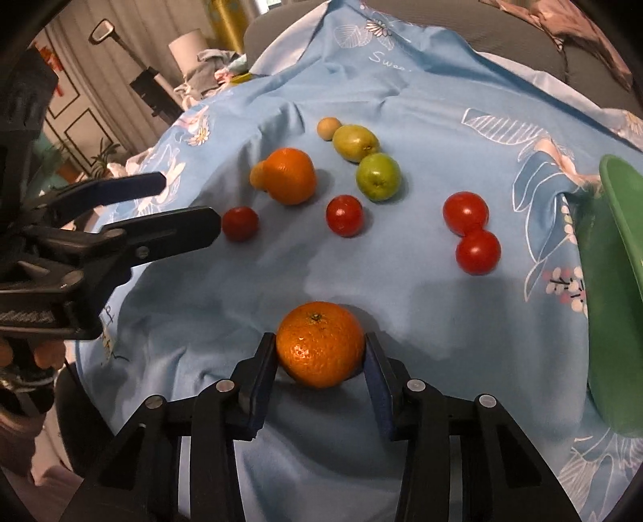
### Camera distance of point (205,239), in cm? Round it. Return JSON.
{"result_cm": 10}

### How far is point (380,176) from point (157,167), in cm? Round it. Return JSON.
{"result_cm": 35}

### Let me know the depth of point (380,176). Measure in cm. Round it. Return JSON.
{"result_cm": 15}

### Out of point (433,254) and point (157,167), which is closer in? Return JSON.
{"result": "point (433,254)"}

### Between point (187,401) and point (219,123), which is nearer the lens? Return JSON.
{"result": "point (187,401)"}

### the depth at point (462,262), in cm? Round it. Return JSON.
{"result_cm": 13}

